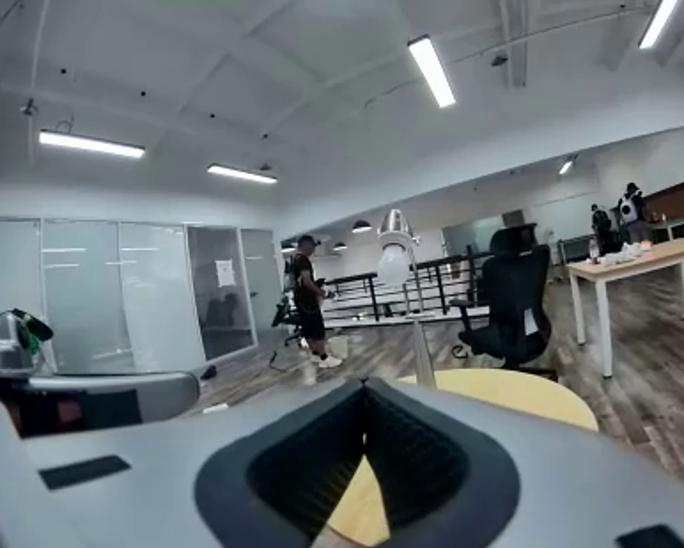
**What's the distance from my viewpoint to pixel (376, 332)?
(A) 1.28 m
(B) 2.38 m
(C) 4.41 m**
C

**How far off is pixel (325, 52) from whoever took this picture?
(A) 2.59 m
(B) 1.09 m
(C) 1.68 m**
A

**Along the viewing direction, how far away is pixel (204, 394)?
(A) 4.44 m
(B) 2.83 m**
B

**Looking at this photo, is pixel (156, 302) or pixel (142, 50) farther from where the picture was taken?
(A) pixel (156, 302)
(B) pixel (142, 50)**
A

